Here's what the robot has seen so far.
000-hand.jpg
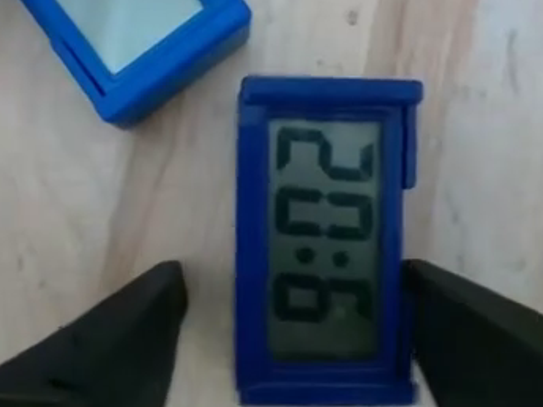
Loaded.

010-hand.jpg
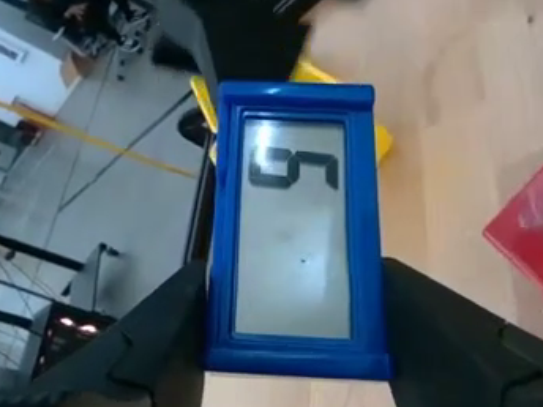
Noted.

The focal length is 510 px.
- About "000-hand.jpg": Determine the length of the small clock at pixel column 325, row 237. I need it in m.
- ~0.056 m
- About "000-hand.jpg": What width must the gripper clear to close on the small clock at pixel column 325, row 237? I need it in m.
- ~0.028 m
